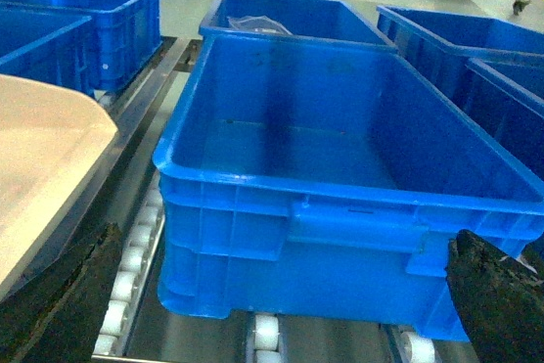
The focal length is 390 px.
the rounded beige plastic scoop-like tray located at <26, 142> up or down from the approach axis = down
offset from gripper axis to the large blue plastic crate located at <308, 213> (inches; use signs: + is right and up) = [1.5, -4.8]
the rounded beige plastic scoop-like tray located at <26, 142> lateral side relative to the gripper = left
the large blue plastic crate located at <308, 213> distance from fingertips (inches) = 7.6
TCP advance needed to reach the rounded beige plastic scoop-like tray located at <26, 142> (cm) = 17.3
